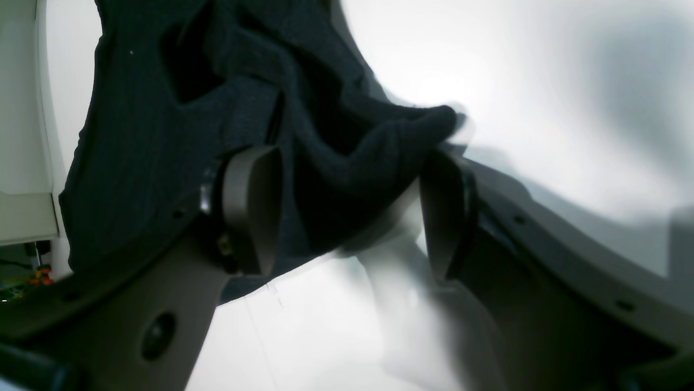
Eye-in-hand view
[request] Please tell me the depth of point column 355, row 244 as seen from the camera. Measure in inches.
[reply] From the lens, point column 355, row 244 is about 5.0in away.
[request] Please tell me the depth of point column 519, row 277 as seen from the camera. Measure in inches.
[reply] From the lens, point column 519, row 277 is about 2.5in away.
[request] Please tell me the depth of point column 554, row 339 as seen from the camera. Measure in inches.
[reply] From the lens, point column 554, row 339 is about 2.2in away.
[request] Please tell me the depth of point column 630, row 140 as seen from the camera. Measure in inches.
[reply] From the lens, point column 630, row 140 is about 2.9in away.
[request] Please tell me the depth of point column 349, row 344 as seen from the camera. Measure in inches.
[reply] From the lens, point column 349, row 344 is about 5.8in away.
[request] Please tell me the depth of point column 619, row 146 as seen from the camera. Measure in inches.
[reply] From the lens, point column 619, row 146 is about 3.0in away.
